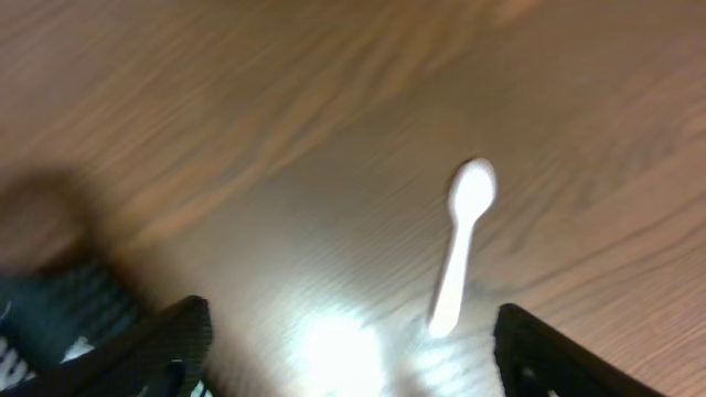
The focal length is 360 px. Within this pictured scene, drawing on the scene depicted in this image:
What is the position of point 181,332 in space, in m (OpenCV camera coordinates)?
(-0.039, 0.031, 0.082)

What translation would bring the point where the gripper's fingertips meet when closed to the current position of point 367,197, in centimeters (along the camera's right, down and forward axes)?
(1.6, -3.4, 21.6)

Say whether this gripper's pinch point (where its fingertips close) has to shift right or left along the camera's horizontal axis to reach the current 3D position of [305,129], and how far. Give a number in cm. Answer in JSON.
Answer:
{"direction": "left", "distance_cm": 3.7}

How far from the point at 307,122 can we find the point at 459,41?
14.4 centimetres

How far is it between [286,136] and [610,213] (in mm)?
299

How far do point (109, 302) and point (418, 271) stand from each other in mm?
253

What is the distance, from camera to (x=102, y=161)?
0.965ft

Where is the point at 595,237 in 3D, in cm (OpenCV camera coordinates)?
(22.6, 3.7, 32.6)

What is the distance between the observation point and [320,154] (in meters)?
0.303

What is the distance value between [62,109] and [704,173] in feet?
1.831

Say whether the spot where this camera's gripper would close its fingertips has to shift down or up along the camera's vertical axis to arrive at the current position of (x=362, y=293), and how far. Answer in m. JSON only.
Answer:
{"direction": "down", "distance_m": 0.052}

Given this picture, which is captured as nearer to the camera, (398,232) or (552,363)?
(552,363)

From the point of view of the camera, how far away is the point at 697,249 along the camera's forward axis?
333 millimetres

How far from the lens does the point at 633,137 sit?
1.033 ft

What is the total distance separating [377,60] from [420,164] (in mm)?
94

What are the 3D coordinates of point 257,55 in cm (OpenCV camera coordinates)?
(-7.5, -11.5, 28.9)

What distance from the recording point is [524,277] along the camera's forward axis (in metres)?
0.328

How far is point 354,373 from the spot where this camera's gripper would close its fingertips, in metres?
0.271

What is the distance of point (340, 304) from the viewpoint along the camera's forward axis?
1.059 ft

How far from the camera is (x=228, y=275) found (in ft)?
1.028

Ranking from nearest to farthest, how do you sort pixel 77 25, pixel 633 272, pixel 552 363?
pixel 552 363 → pixel 77 25 → pixel 633 272

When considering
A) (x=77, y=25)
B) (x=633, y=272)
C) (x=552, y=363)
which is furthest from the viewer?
(x=633, y=272)

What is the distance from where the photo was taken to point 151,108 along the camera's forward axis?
0.290 metres

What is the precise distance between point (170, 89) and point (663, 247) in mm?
461

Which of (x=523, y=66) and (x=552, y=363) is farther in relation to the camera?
(x=523, y=66)

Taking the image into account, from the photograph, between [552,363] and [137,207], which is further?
[137,207]

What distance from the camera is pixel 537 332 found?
0.250 ft
